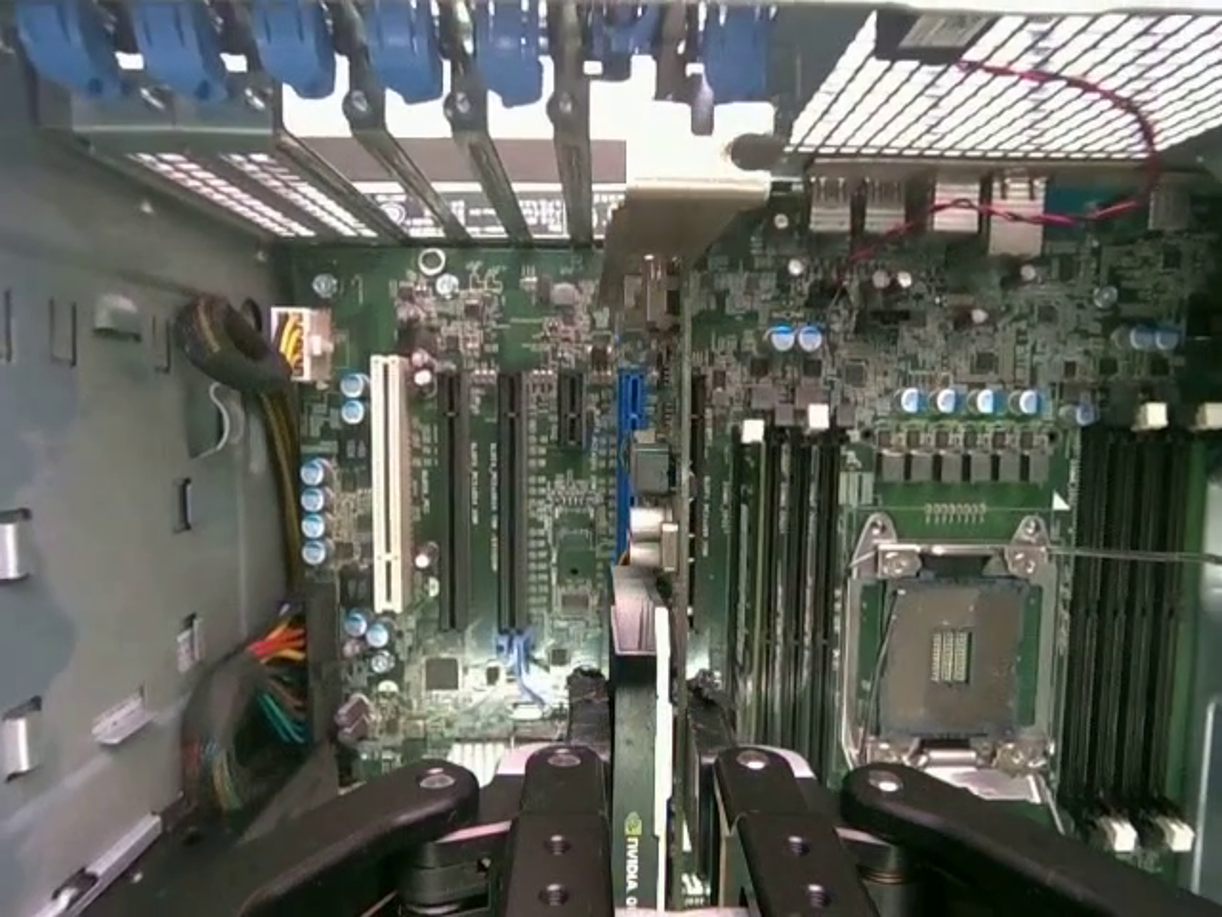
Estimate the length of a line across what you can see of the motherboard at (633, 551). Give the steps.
Actual size ≈ 31.7 cm
Endpoints: (311, 573), (1200, 513)
Apparent size = √((1200 - 311)² + (573 - 513)²) = 891 px
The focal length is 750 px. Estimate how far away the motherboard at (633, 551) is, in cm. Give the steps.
Depth = focal length × actual size / apparent size = 750 × 31.7 / 891 = 26.7 cm
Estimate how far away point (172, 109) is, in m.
0.146
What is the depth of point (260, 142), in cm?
15.3
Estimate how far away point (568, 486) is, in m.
0.263
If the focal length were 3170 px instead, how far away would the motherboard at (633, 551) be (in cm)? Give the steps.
Depth = focal length × actual size / apparent size = 3170 × 31.7 / 891 = 112.8 cm
